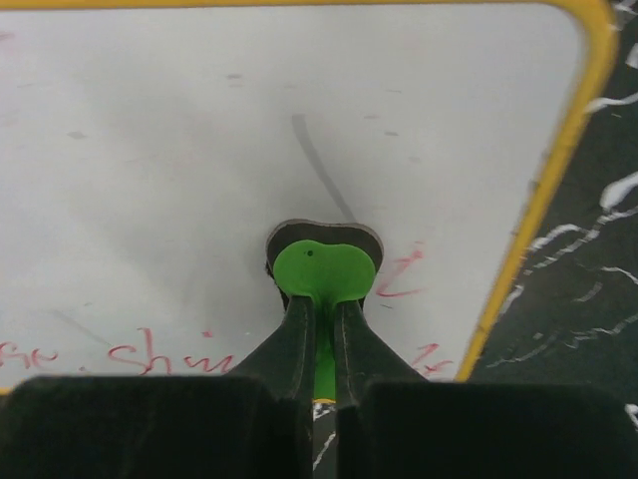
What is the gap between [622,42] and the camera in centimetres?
20.3

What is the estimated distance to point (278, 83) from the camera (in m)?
0.106

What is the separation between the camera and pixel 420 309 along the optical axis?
160 mm

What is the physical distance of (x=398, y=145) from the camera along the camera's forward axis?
0.383 ft

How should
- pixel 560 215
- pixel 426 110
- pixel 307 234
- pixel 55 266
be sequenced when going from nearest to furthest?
pixel 426 110 → pixel 307 234 → pixel 55 266 → pixel 560 215

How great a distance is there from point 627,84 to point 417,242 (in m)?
0.157

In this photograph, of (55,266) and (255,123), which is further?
(55,266)

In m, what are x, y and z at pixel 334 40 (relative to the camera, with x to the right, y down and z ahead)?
(0.004, -0.046, 0.100)

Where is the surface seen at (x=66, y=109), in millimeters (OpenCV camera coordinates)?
(-66, -34, 114)

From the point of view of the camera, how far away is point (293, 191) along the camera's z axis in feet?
0.421

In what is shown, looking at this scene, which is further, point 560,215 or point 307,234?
point 560,215

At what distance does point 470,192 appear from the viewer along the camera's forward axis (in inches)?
5.02

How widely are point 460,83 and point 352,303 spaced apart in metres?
0.065

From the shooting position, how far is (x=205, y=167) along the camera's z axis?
0.125 m

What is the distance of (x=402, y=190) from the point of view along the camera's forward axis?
12.6 cm

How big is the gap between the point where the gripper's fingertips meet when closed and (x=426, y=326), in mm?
50

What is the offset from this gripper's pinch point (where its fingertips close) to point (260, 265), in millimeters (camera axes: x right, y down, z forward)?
(-17, -10, 2)

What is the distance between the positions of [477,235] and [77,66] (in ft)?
0.396

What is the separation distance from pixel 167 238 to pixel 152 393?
0.119 meters

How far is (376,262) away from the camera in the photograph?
0.445ft

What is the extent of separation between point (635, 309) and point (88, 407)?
0.269 metres

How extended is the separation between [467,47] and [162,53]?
7.0 cm

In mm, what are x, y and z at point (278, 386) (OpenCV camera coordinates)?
(-7, 25, 72)

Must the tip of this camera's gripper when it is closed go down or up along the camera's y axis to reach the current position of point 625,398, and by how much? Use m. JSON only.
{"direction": "down", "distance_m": 0.070}

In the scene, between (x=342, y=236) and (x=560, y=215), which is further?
(x=560, y=215)

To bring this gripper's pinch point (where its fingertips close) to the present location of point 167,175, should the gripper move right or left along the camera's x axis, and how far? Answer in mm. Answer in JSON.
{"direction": "left", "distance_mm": 41}

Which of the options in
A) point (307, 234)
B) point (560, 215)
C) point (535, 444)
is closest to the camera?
point (535, 444)
